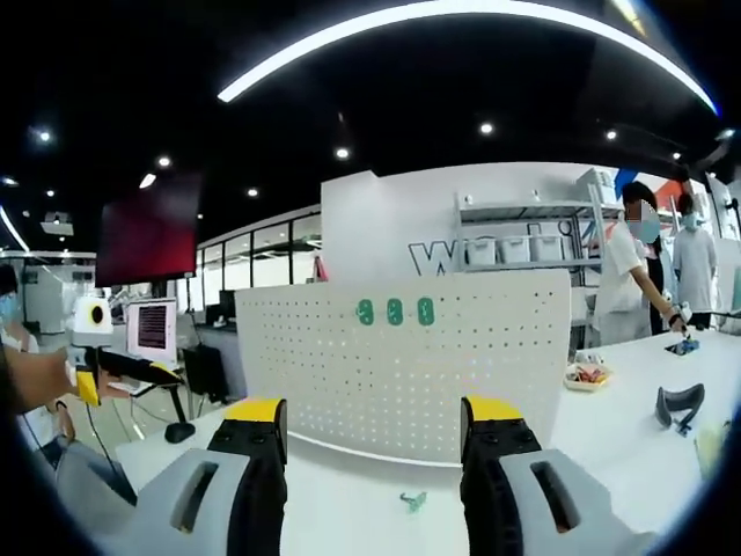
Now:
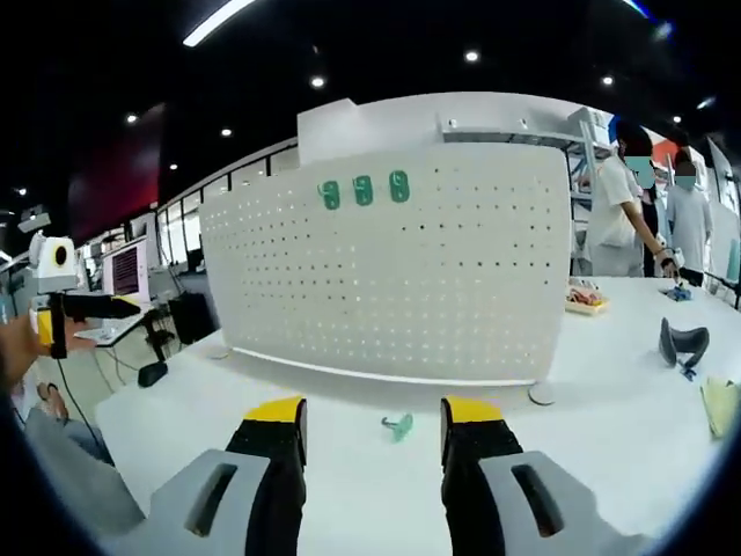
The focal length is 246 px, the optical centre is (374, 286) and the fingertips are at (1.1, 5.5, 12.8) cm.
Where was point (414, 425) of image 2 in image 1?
[428, 500]
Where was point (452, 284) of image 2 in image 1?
[466, 379]
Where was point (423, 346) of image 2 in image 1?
[438, 427]
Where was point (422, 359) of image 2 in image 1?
[437, 438]
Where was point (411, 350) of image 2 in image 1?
[428, 430]
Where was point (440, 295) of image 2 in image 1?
[455, 387]
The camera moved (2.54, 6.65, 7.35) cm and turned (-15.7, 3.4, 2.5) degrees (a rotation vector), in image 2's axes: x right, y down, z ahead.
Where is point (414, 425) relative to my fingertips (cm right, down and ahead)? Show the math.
Match in image 1: (428, 500)
Lens distortion: too large to triangulate
Estimated depth ≈ 29.9 cm
Right of the camera ≈ 5.6 cm
Down from the camera ≈ 19.3 cm
Offset = (right, down, depth) - fingertips = (5.6, 19.3, 29.9) - (1.1, 5.5, 12.8) = (4.5, 13.8, 17.1) cm
Between the fingers? no
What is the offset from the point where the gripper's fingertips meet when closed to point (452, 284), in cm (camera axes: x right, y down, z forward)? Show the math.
Match in image 1: (466, 379)
Lens distortion: too large to triangulate
Estimated depth ≈ 33.1 cm
Right of the camera ≈ 10.9 cm
Down from the camera ≈ -0.3 cm
Offset = (right, down, depth) - fingertips = (10.9, -0.3, 33.1) - (1.1, 5.5, 12.8) = (9.8, -5.8, 20.3) cm
Between the fingers? no
